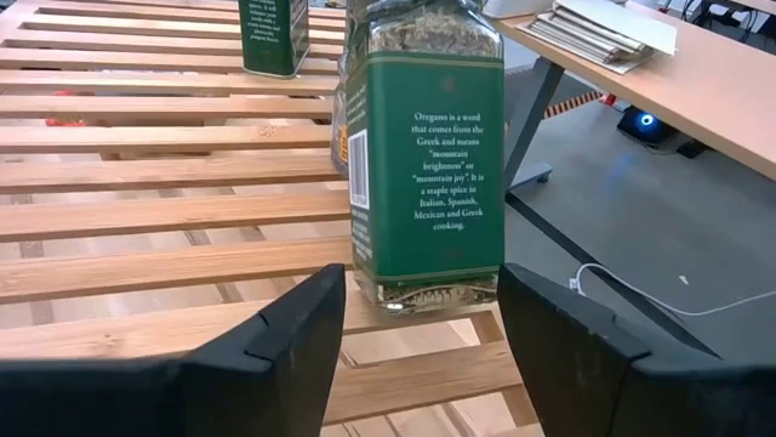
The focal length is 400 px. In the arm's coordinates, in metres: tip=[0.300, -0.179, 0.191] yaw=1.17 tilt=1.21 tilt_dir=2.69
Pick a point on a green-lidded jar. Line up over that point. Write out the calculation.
Green-lidded jar: pixel (289, 43)
Going straight down, the gripper lands at: (417, 305)
Error right in the image: about -0.067 m
Error up in the image: about 0.169 m
Image right, in the arm's axes = (cos(yaw), sin(yaw)) = (cos(1.17), sin(1.17)) = (0.390, 0.921)
Image up, in the arm's axes = (-sin(yaw), cos(yaw)) = (-0.921, 0.390)
Move = error right * image right + error up * image up = -0.067 * (0.390, 0.921) + 0.169 * (-0.921, 0.390) = (-0.182, 0.004) m
Goal = tip + move = (0.300, -0.179) + (-0.182, 0.004) = (0.118, -0.175) m
Length of the move = sqrt((-0.182)^2 + 0.004^2) = 0.182 m
Lined up before the move (within 0.02 m)? 0.182 >= 0.02, so no
